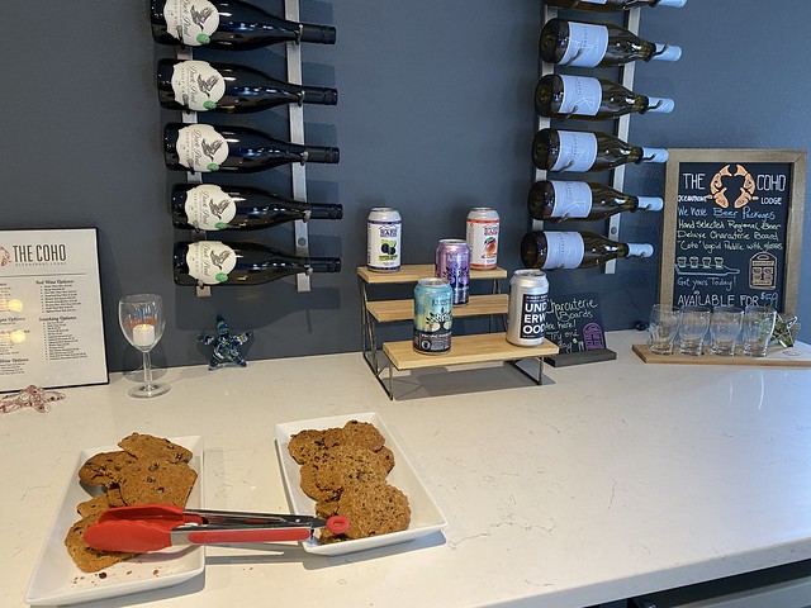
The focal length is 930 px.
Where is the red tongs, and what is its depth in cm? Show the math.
Location: (195, 527)
Edges: (86, 530), (347, 525)
Size in the image = √((347 - 86)² + (530 - 525)²) = 261 px
Physical size ≈ 28.0 cm
Distance from the camera = focal length · physical size / size in the image = 930 · 28.0 / 261 = 99.8 cm
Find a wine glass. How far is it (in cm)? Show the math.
Location: (143, 335)
Edges: (138, 294), (150, 395)
Size in the image = √((150 - 138)² + (395 - 294)²) = 102 px
Physical size ≈ 15.0 cm
Distance from the camera = focal length · physical size / size in the image = 930 · 15.0 / 102 = 136.8 cm
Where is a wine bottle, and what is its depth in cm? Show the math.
Location: (229, 88)
Edges: (157, 81), (337, 98)
Size in the image = √((337 - 157)² + (98 - 81)²) = 181 px
Physical size ≈ 26.3 cm
Distance from the camera = focal length · physical size / size in the image = 930 · 26.3 / 181 = 135.1 cm
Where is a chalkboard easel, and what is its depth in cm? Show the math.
Location: (733, 228)
Edges: (719, 304), (747, 150)
Size in the image = √((747 - 719)² + (304 - 150)²) = 157 px
Physical size ≈ 27.9 cm
Distance from the camera = focal length · physical size / size in the image = 930 · 27.9 / 157 = 165.3 cm
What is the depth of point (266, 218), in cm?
142.7
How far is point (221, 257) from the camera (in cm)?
138.9
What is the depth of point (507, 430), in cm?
127.1
